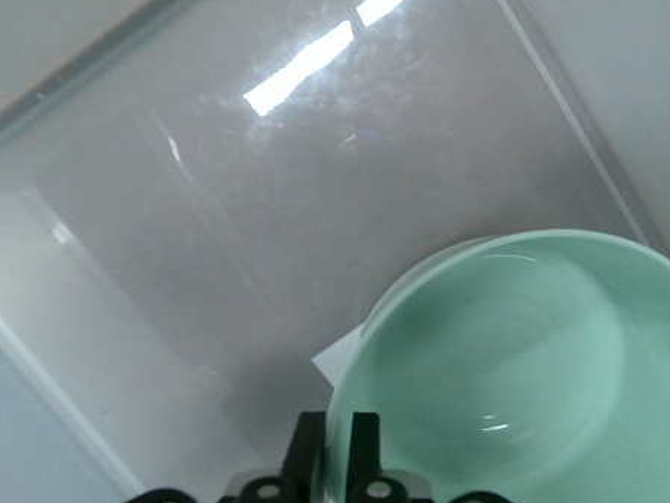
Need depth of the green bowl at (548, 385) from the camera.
Roughly 8.0 in
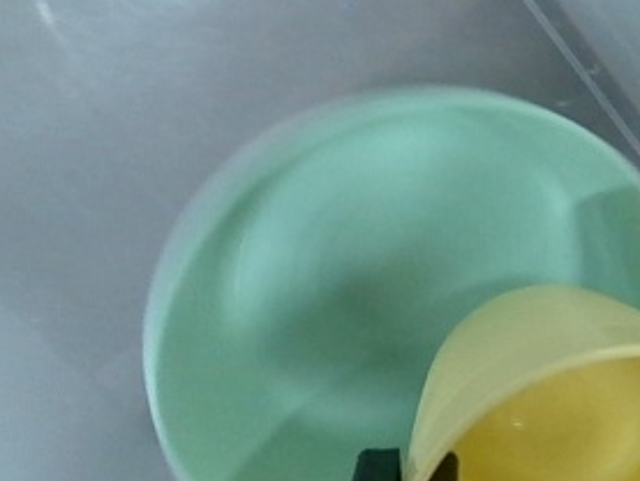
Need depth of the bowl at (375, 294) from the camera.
Roughly 9.3 in
